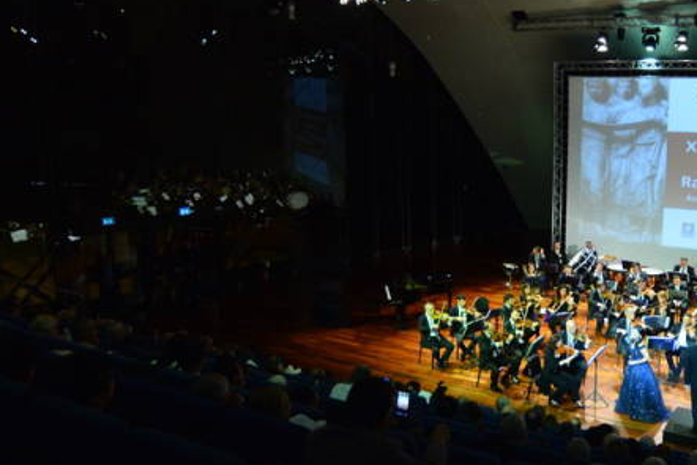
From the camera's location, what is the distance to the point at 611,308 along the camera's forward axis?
35.3ft

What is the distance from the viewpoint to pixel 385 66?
15.8m

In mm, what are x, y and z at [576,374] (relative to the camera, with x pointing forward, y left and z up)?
(8355, -2677, -1653)

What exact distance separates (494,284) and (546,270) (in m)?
2.11

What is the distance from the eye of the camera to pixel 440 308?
12611 millimetres

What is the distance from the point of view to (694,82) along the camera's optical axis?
12569 millimetres

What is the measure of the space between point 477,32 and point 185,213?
6469mm

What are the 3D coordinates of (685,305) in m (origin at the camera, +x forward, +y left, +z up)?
(10.36, -5.03, -1.10)

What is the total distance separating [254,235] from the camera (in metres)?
14.2

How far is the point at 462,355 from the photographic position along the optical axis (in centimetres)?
1026

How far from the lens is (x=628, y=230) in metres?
13.8

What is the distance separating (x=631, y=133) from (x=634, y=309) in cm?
543

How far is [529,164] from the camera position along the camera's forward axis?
1689cm

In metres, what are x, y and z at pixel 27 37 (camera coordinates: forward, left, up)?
(11.54, 4.34, 2.78)

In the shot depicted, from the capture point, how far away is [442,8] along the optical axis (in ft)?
46.7
